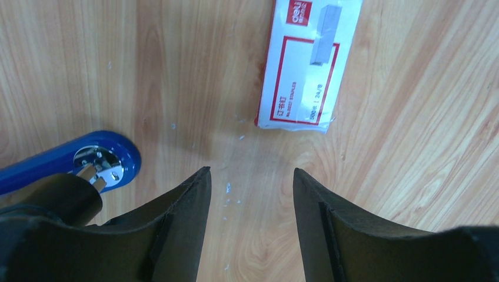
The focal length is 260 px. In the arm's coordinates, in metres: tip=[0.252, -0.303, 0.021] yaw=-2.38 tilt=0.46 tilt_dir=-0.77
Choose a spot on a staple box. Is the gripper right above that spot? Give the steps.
Staple box: at (306, 70)
Spot straight below the gripper: (252, 162)
Error right in the picture: about 0.026 m
Error up in the picture: about 0.059 m
Picture right, in the arm's axes = (cos(yaw), sin(yaw)) = (cos(-2.38), sin(-2.38)) = (-0.724, -0.690)
Picture up, in the arm's axes = (-sin(yaw), cos(yaw)) = (0.690, -0.724)
Move = error right * picture right + error up * picture up = 0.026 * (-0.724, -0.690) + 0.059 * (0.690, -0.724) = (0.022, -0.061) m
Goal = tip + move = (0.252, -0.303) + (0.022, -0.061) = (0.274, -0.364) m
Length of the move = sqrt(0.022^2 + (-0.061)^2) = 0.065 m
Lined up (within 0.02 m)? 0.065 >= 0.02, so no
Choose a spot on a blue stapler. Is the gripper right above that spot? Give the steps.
Blue stapler: at (53, 161)
Spot straight below the gripper: (252, 162)
Error right in the picture: about -0.115 m
Error up in the picture: about 0.005 m
Picture right, in the arm's axes = (cos(yaw), sin(yaw)) = (cos(-2.38), sin(-2.38)) = (-0.724, -0.690)
Picture up, in the arm's axes = (-sin(yaw), cos(yaw)) = (0.690, -0.724)
Move = error right * picture right + error up * picture up = -0.115 * (-0.724, -0.690) + 0.005 * (0.690, -0.724) = (0.087, 0.076) m
Goal = tip + move = (0.252, -0.303) + (0.087, 0.076) = (0.339, -0.227) m
Length of the move = sqrt(0.087^2 + 0.076^2) = 0.116 m
Lined up (within 0.02 m)? 0.116 >= 0.02, so no
